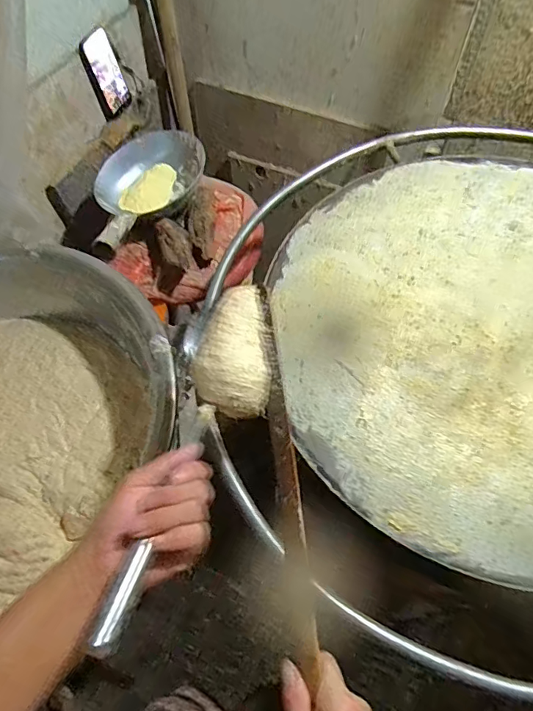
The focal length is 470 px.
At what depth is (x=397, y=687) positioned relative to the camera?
1013mm

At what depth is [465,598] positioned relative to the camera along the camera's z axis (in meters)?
1.05

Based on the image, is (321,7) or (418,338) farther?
(321,7)

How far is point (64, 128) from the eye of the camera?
98.4 cm

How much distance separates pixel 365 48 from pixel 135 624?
1.39 m

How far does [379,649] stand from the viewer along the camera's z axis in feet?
3.48

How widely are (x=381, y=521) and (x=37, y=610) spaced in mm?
339

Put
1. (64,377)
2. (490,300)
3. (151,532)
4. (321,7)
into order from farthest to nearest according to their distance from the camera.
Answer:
(321,7), (64,377), (490,300), (151,532)

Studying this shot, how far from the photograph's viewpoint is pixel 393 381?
59.1 centimetres

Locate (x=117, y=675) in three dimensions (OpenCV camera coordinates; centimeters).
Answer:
(-35.3, 75.8, 112.1)

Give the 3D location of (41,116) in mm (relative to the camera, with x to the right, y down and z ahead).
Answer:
(-444, -471, 932)

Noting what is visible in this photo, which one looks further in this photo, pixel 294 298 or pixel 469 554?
pixel 294 298

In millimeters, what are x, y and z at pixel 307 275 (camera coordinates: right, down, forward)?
(60, -115, 684)

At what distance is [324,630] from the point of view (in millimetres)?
1125

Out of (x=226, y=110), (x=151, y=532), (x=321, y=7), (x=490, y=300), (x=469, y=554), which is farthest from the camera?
(x=226, y=110)

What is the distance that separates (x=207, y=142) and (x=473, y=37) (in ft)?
2.20

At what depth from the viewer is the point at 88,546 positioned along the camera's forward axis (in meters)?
0.35

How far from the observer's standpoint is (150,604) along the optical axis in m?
1.17

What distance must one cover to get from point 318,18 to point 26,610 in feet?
3.57

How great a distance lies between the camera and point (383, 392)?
584mm

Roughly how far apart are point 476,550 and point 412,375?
20.7 cm

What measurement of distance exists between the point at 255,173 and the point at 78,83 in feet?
1.53
